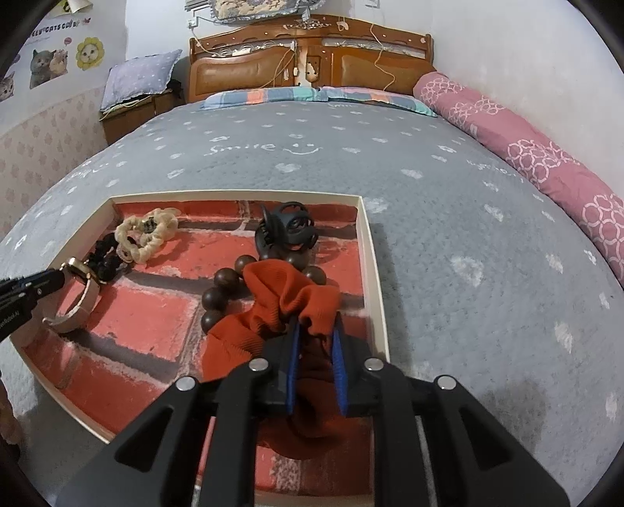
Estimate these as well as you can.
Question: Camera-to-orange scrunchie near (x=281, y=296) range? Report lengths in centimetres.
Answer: 11.6 centimeters

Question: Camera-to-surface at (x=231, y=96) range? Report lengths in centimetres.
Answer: 103.4 centimeters

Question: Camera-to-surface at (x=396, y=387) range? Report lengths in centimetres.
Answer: 6.4 centimeters

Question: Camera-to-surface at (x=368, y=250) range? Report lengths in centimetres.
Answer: 18.0 centimeters

